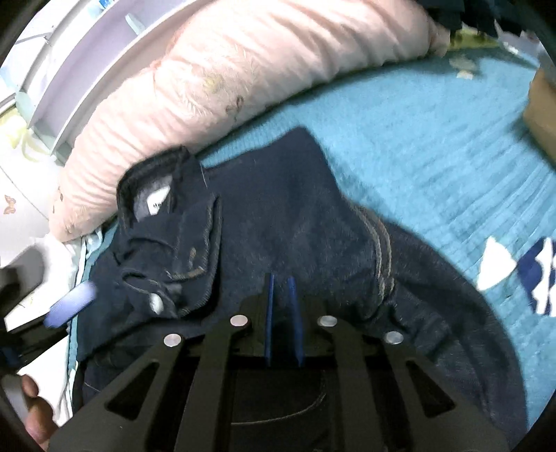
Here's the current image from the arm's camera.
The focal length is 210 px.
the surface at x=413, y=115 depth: 6.6 inches
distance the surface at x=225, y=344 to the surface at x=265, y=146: 8.8 inches
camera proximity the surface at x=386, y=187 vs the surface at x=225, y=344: the surface at x=225, y=344
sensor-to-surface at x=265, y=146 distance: 9.5 inches
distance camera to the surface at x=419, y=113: 6.5 inches
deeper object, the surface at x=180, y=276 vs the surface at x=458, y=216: the surface at x=180, y=276
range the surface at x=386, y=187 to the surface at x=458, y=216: 2.3 inches
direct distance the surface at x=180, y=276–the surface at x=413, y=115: 10.7 inches
